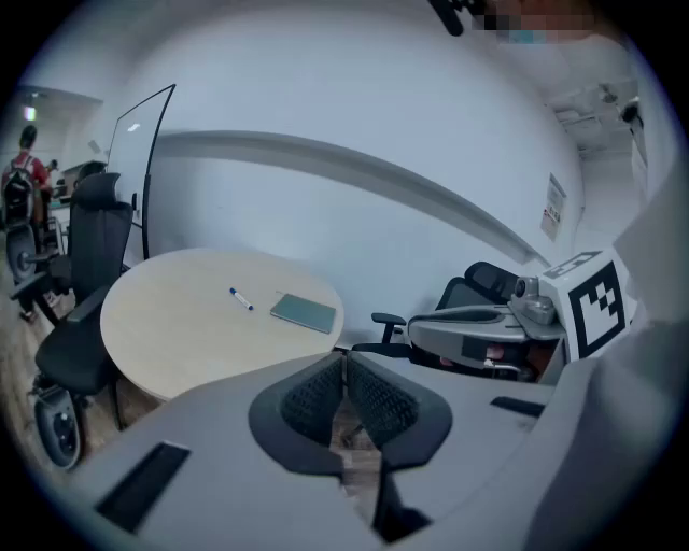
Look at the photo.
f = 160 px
Length of the straight line joining the pen near (240, 299) and the spot at (296, 272)? Report lengths in centimeters. Answer: 46.1 centimetres
Would you say the spot at (355, 311) or the pen near (240, 299) is farther from the camera? Answer: The spot at (355, 311)
how about the spot at (405, 189), is it farther than 150 centimetres from the camera
True or false? Answer: False
Could you estimate how far the spot at (365, 278) is from the camera? Report lengths in centimeters. Answer: 128.5 centimetres
Depth comparison between the spot at (227, 243) and the spot at (296, 272): which is farther? Answer: The spot at (227, 243)
